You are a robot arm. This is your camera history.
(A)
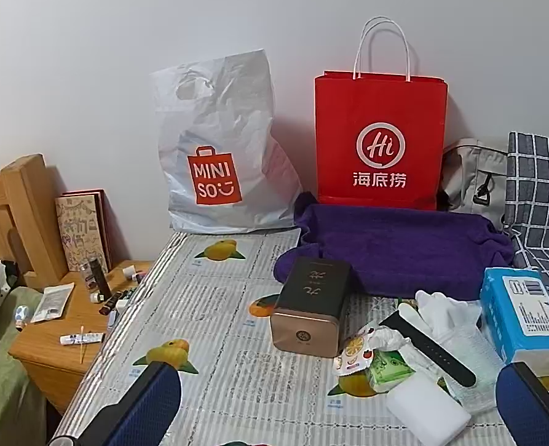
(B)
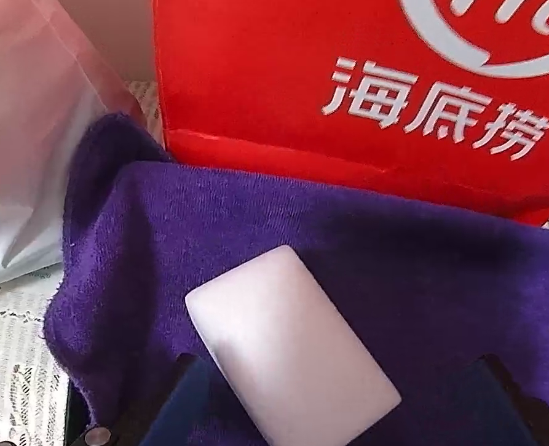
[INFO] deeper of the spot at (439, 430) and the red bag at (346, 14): The spot at (439, 430)
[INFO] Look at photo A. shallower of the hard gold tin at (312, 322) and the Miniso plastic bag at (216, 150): The hard gold tin
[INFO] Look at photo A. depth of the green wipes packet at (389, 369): 15.0 in
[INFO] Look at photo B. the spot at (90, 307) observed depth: 5.1 in
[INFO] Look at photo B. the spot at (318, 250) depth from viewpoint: 7.1 in
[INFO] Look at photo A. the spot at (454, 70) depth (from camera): 25.9 in
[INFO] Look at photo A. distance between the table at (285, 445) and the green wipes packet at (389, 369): 5.6 in
